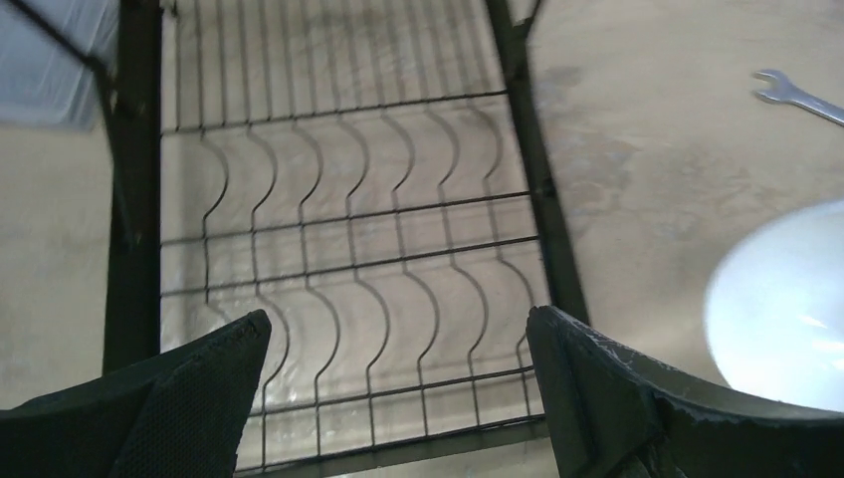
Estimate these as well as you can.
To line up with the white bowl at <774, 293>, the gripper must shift right.
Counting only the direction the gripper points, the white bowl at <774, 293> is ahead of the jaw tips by 3.4 cm.
